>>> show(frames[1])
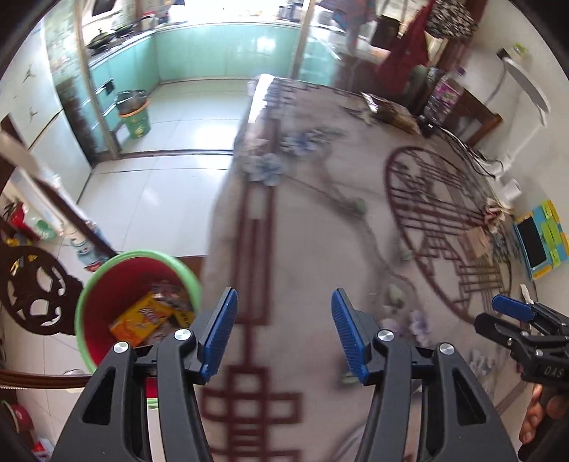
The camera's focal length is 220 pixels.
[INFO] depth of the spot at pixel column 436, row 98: 37.8 centimeters
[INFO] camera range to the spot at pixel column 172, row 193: 113.5 centimeters
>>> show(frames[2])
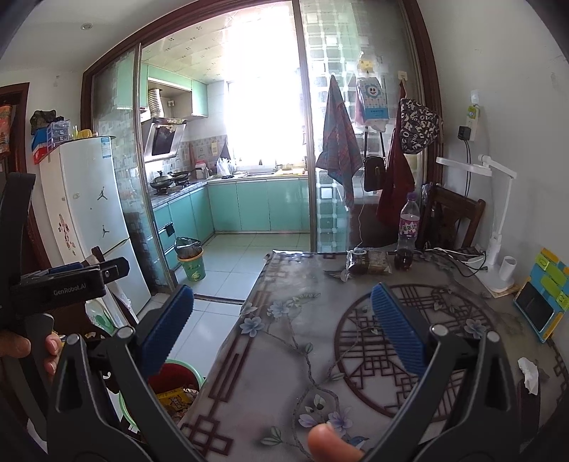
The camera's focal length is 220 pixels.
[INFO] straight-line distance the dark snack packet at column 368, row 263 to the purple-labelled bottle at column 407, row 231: 16.0 centimeters
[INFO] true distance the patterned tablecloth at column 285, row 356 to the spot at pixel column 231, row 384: 12.9 centimeters
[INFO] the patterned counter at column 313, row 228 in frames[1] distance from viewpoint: 27.1 centimeters
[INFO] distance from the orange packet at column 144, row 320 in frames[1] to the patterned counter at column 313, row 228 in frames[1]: 34.6 centimeters
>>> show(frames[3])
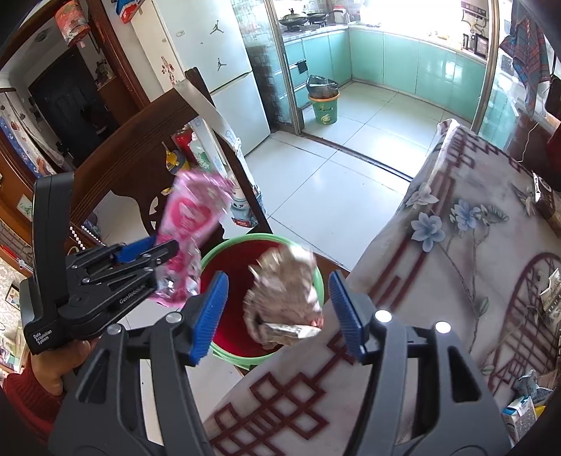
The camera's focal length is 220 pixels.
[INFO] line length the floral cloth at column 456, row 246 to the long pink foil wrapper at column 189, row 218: 36.1 centimeters
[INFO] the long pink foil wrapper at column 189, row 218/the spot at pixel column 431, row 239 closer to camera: the long pink foil wrapper at column 189, row 218
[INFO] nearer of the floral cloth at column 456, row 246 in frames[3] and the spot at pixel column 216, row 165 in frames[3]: the floral cloth at column 456, row 246 in frames[3]
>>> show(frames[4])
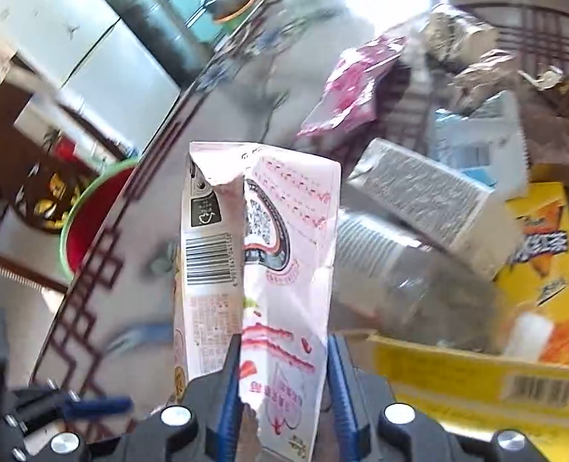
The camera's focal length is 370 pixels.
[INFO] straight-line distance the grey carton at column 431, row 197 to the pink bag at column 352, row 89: 17.0 centimeters
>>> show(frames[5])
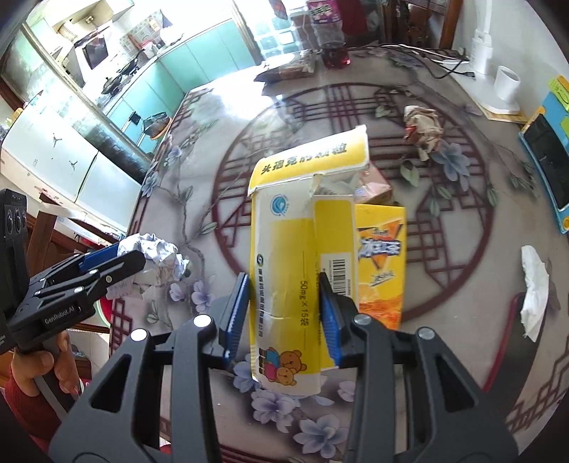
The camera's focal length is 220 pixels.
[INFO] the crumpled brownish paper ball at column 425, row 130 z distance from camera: 20.7 centimeters
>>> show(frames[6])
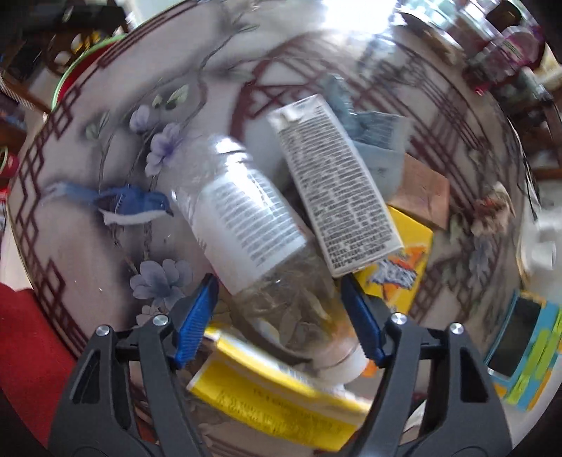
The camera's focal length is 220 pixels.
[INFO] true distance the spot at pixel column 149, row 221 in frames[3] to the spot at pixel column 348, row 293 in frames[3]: 44.6 centimeters
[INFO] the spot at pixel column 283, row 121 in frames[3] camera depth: 173.3 centimeters
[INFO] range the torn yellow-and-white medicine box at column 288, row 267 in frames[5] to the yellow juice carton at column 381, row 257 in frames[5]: 12.3 centimeters
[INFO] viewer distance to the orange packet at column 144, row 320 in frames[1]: 32.7 centimeters
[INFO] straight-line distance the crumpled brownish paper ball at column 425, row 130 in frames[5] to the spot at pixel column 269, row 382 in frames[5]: 29.2 centimeters
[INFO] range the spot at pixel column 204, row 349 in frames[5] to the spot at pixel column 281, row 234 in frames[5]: 6.4 centimeters
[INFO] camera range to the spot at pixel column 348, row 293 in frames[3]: 9.3 centimeters
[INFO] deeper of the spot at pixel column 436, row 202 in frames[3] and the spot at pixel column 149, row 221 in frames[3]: the spot at pixel column 149, row 221 in frames[3]
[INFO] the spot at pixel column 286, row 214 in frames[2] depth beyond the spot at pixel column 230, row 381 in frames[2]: 249.0 centimeters
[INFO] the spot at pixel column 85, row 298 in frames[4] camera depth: 38.9 centimeters
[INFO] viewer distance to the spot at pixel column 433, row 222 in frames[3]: 26.8 centimeters
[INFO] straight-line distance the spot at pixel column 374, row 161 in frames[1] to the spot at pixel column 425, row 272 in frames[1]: 21.6 centimeters
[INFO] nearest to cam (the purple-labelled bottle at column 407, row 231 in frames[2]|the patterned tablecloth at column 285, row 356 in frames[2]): the patterned tablecloth
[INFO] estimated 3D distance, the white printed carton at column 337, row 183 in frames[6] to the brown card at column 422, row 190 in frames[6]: 11.1 centimeters
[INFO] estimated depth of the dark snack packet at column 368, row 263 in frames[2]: 64.6 centimeters
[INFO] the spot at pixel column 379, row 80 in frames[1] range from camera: 78.7 centimeters
